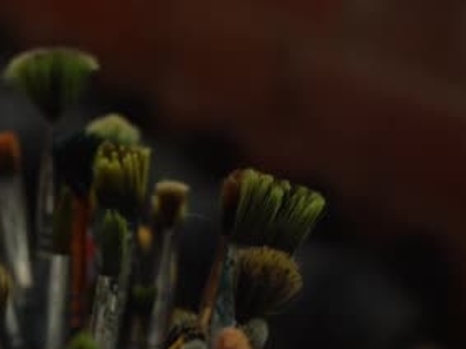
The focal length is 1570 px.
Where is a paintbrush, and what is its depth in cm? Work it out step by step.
Position in the image: (51, 101)
Edges: (43, 251), (53, 48)
Apparent size = sqrt((53 - 43)^2 + (251 - 48)^2) = 203 px
Real size ≈ 7.5 cm
Distance from the camera = focal length * real size / apparent size = 1570 * 7.5 / 203 = 58.0 cm
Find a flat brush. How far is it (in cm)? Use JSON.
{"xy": [165, 257], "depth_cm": 58.0}
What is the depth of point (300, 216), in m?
0.506
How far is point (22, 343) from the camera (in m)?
0.591
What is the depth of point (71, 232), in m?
0.576
